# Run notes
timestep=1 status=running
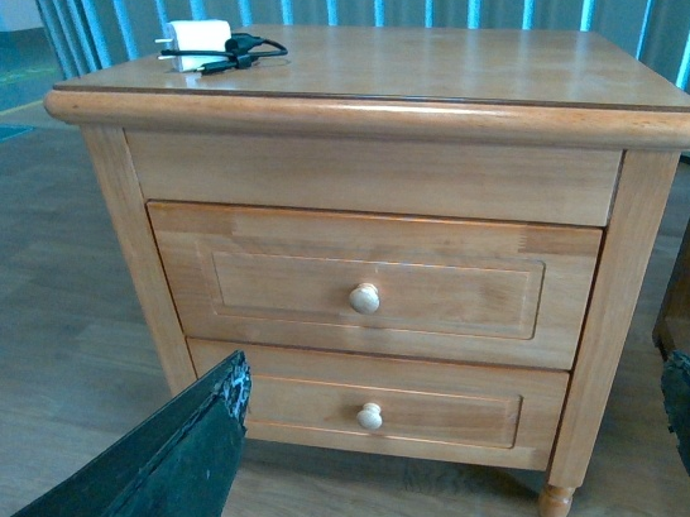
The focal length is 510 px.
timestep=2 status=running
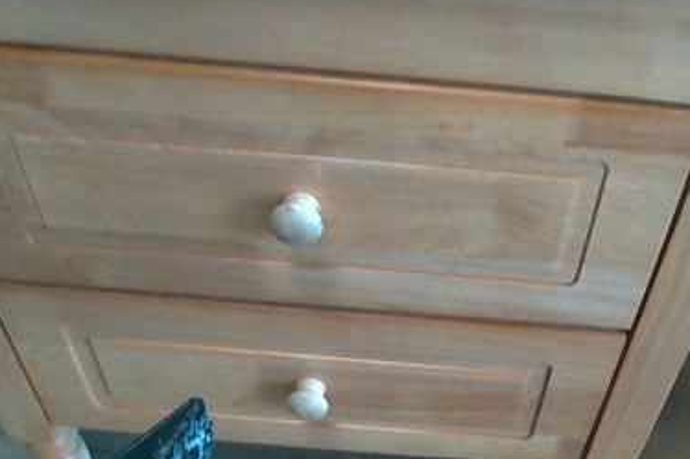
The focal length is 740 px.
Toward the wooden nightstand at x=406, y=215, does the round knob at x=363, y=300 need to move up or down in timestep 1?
up

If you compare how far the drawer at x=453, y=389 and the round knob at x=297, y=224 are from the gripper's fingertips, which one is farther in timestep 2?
the drawer

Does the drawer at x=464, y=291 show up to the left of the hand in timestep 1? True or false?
false

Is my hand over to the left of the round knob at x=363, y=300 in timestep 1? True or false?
false

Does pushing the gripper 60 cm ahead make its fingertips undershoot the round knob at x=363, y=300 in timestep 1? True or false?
false

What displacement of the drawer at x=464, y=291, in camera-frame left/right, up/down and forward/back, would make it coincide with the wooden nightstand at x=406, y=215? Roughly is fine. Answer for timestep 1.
5 cm to the left, then 6 cm up, then 3 cm back

